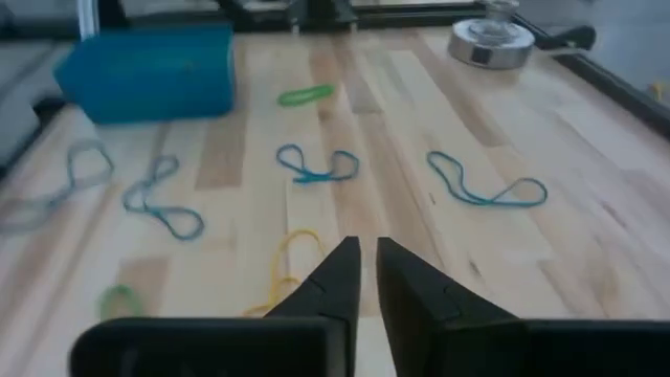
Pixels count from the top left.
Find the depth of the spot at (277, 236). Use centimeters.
29.6
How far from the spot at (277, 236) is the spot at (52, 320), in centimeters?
17.0
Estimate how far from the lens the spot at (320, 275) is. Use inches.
3.0
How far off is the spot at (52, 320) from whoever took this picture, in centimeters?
24.2
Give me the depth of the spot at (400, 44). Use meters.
0.593
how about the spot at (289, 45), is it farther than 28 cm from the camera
Yes.
